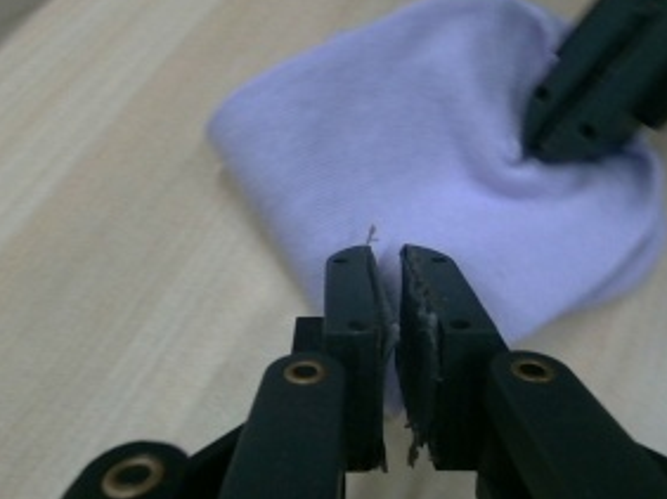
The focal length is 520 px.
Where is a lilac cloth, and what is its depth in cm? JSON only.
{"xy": [424, 157], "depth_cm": 11.2}
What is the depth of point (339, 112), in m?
0.112
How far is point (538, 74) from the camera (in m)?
0.126
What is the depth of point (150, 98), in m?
0.150
